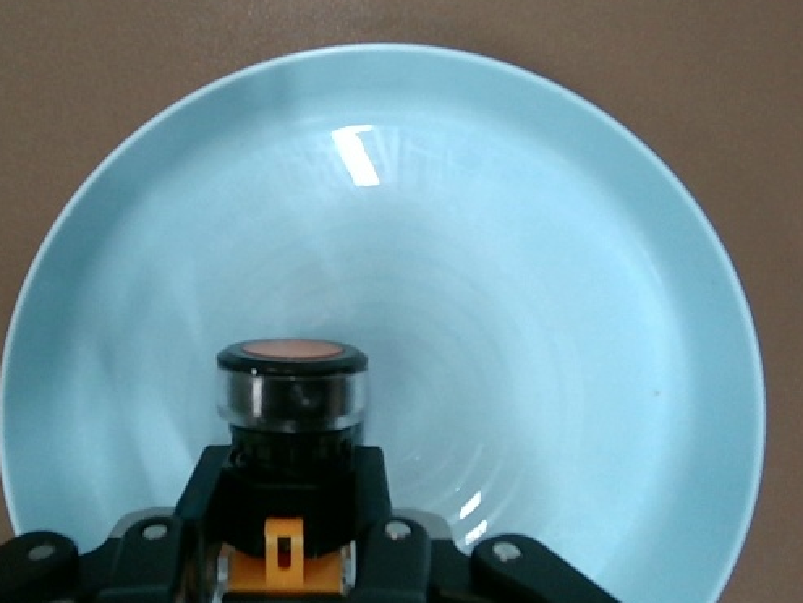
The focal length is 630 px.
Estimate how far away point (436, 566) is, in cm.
11.3
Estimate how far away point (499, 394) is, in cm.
16.6
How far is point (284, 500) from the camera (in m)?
0.133
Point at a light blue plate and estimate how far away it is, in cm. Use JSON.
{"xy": [428, 208], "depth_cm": 16.3}
